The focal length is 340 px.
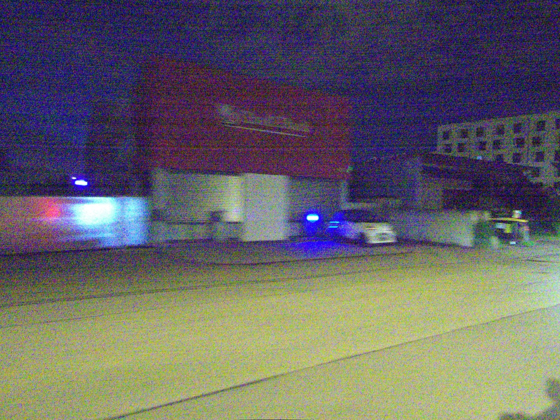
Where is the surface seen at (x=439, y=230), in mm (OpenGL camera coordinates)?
(7990, -1000, -17341)

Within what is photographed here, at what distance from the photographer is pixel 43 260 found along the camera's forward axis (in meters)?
9.78

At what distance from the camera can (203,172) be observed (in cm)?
1474

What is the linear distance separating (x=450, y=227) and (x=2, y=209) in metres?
18.3

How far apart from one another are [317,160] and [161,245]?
28.5 feet

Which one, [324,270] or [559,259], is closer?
[324,270]

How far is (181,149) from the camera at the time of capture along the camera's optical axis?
13957 millimetres

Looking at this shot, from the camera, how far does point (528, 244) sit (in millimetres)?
16602

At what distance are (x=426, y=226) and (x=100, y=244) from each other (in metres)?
15.2

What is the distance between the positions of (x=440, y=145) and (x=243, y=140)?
73075 mm

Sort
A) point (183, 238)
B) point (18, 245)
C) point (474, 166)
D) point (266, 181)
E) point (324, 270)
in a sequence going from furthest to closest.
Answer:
point (474, 166)
point (266, 181)
point (183, 238)
point (18, 245)
point (324, 270)

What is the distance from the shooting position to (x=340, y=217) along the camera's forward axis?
52.3ft

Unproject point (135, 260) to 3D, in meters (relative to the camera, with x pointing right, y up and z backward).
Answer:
(-4.09, -1.37, -9.68)

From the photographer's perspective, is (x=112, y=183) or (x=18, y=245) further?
(x=112, y=183)

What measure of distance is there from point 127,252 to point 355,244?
892 cm

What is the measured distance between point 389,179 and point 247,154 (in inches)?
458

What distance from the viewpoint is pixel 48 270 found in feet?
26.7

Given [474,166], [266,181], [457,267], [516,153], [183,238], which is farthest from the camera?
[516,153]

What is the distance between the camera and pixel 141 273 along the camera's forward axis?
7.89 m

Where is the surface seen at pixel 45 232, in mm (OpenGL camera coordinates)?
(-8151, -739, -11855)

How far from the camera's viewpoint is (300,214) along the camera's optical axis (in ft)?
57.0

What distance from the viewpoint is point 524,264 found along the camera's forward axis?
10603 millimetres

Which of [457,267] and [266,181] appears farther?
[266,181]
